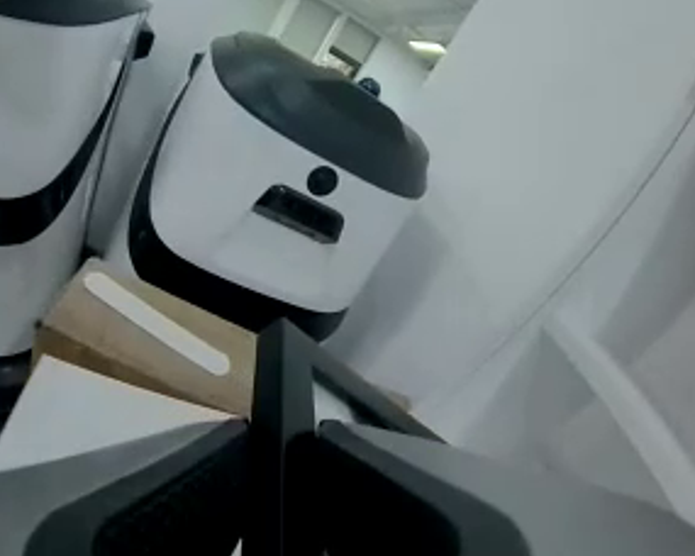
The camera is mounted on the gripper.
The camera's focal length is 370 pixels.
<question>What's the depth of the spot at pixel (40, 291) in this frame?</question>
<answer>~598 mm</answer>
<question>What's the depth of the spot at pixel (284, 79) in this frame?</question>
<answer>~525 mm</answer>
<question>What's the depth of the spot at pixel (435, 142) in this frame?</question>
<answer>~1036 mm</answer>
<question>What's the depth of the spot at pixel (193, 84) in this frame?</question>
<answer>~592 mm</answer>
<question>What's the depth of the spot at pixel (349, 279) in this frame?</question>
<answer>~745 mm</answer>
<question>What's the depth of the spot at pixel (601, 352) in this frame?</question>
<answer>~292 mm</answer>
